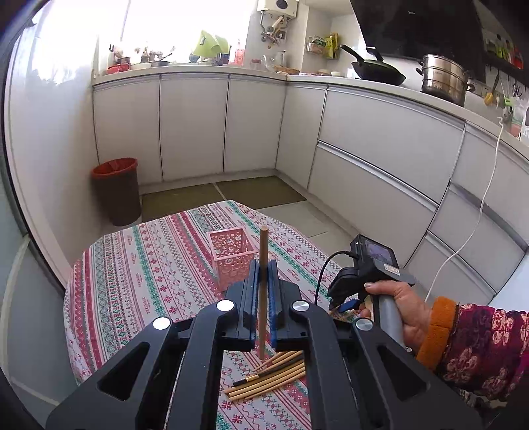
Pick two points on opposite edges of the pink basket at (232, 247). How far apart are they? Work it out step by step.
Actual size ≈ 7.4 cm
Edge pixels: (212, 262), (254, 255)
Size in pixels = √((254 - 212)² + (262 - 255)²) = 43 px
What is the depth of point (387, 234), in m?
0.78
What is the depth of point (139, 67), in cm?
82.9
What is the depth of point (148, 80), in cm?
76.9
